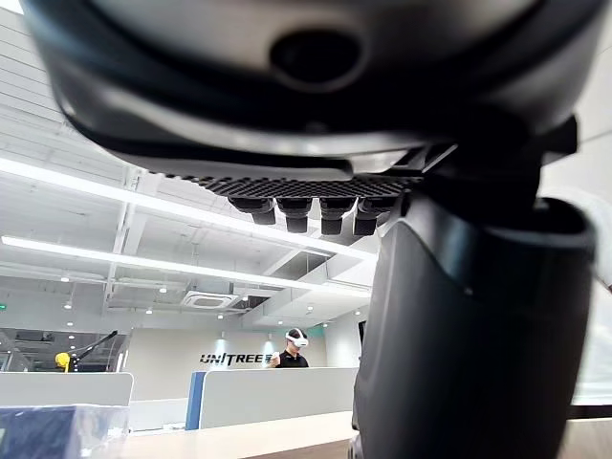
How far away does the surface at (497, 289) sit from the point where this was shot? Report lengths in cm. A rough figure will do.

5 centimeters

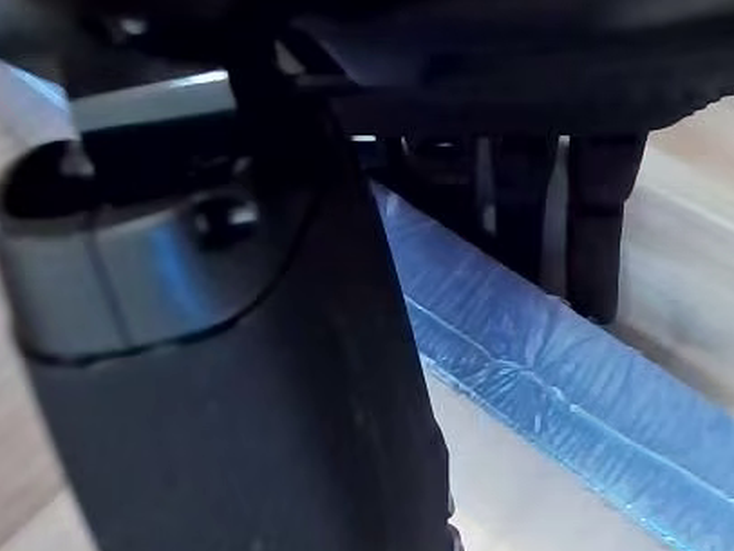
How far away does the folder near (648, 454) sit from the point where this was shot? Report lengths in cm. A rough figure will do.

9 centimeters

